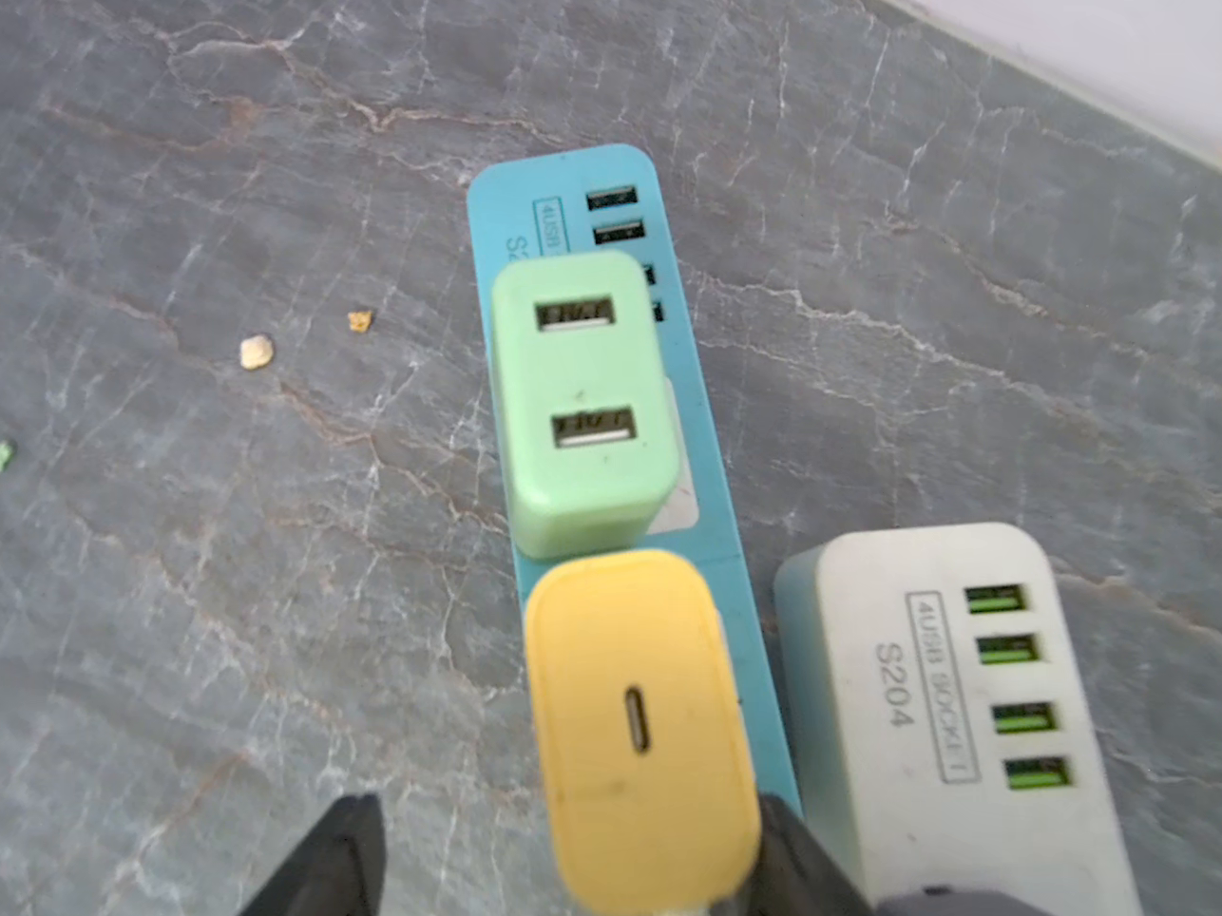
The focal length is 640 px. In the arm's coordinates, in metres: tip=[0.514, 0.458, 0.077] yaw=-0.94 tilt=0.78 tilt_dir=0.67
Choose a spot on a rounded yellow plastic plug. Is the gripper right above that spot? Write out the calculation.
Rounded yellow plastic plug: at (629, 730)
Going straight down, the gripper lands at: (550, 844)
Offset right in the image: about 0.010 m
Offset up in the image: about 0.016 m
Image right, in the arm's axes = (cos(yaw), sin(yaw)) = (cos(-0.94), sin(-0.94)) = (0.590, -0.808)
Image up, in the arm's axes = (-sin(yaw), cos(yaw)) = (0.808, 0.590)
Move = offset right * image right + offset up * image up = 0.010 * (0.590, -0.808) + 0.016 * (0.808, 0.590) = (0.019, 0.001) m
New position = tip + move = (0.514, 0.458) + (0.019, 0.001) = (0.533, 0.459) m
Length of the move = sqrt(0.019^2 + 0.001^2) = 0.019 m
Lined up (within 0.02 m)? 0.019 < 0.02, so yes
